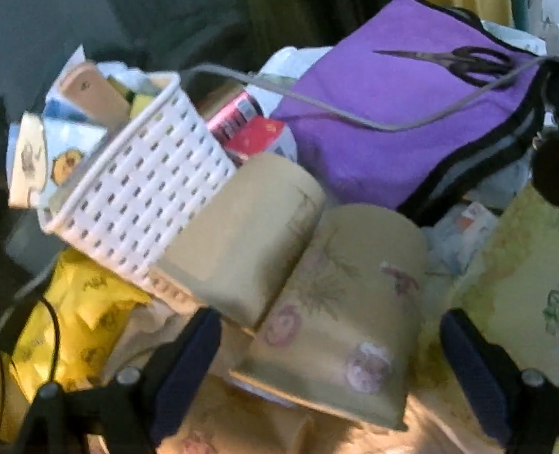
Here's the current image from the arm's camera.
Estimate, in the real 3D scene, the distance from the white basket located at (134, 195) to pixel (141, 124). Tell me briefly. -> About 3.5 centimeters apart.
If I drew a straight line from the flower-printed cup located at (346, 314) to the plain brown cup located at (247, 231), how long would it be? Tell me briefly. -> About 6.1 centimeters, straight-line.
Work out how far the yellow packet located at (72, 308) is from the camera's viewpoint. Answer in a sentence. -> I'd estimate 16.3 centimeters.
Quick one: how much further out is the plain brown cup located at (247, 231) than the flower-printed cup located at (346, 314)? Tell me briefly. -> Looks like 4.1 centimeters.
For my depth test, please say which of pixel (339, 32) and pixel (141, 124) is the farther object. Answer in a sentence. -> The more distant is pixel (339, 32).
